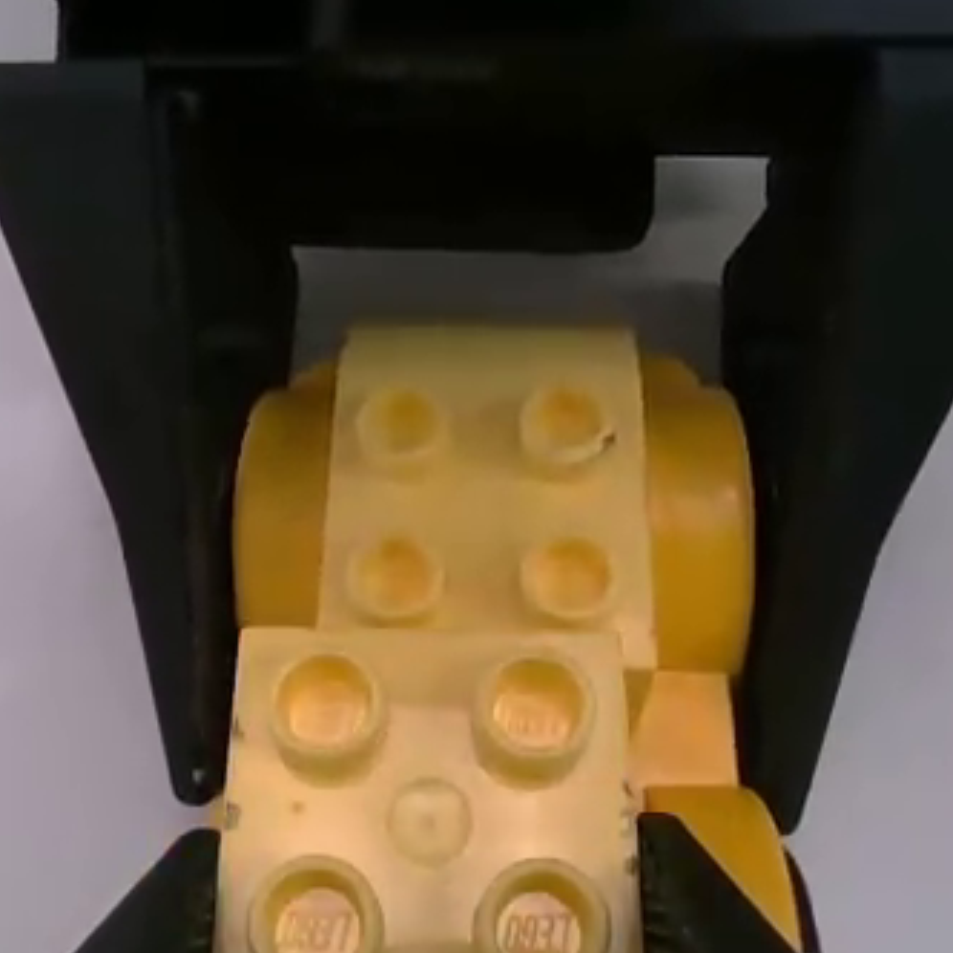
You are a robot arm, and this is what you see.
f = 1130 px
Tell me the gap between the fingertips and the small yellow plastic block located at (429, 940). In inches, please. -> 0.5
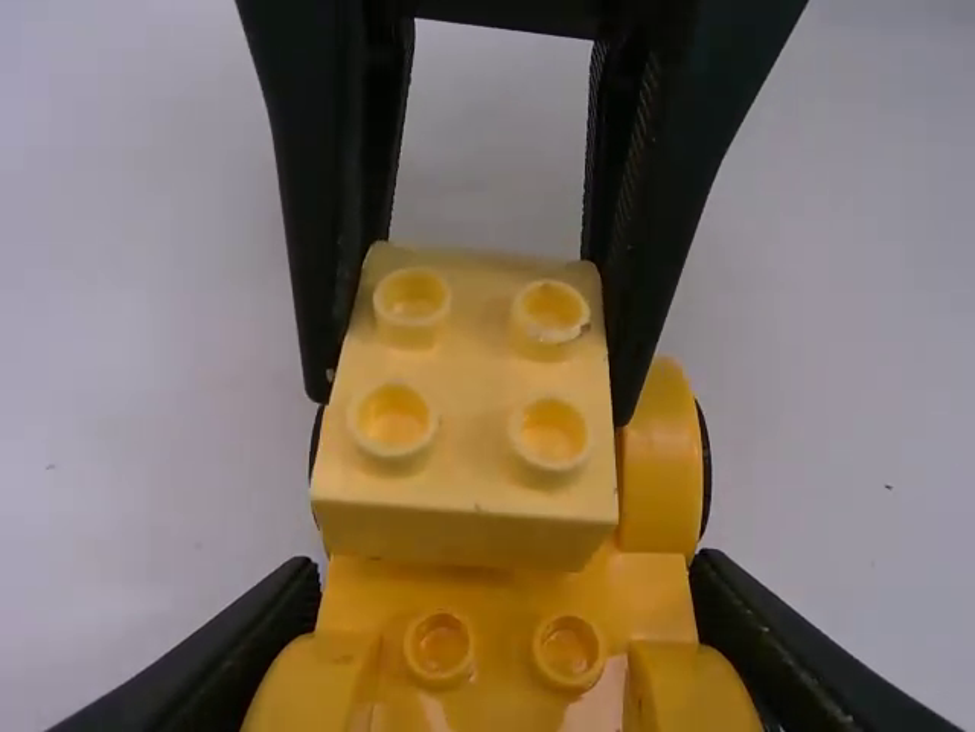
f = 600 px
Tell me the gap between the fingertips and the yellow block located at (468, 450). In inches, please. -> 1.5
